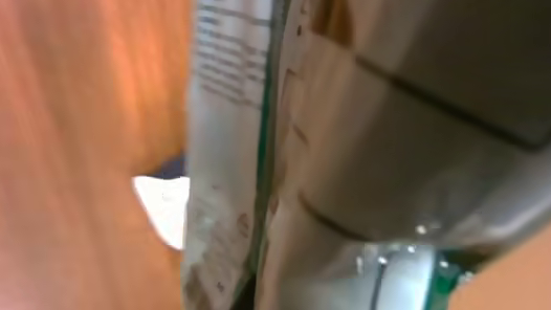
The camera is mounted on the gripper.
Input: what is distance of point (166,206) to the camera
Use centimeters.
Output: That's 28.9 centimeters.
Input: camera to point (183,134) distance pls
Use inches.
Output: It's 13.1 inches away.
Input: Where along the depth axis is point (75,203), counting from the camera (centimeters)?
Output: It's about 26.5 centimeters away.
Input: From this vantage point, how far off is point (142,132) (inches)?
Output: Close to 11.7 inches.
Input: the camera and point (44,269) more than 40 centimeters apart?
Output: No
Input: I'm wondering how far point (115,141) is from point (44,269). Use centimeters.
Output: ~11.1 centimeters
